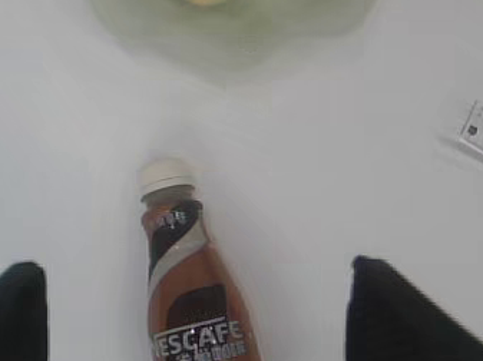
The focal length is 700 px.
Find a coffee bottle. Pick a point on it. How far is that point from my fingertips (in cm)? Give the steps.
Where the fingertips would meet: at (197, 311), depth ≈ 12.0 cm
Coffee bottle: at (207, 348), depth ≈ 37.0 cm
Forward = object depth - fingertip depth = 37.0 - 12.0 = 25.0 cm
Right of the fingertips ≈ 1.0 cm
Down from the fingertips ≈ 8.5 cm
Distance = √(forward² + right² + down²) = √(25.0² + 1.0² + 8.5²) = 26.4 cm
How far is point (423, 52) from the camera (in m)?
0.454
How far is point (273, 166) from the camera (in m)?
0.443
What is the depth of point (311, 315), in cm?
42.9
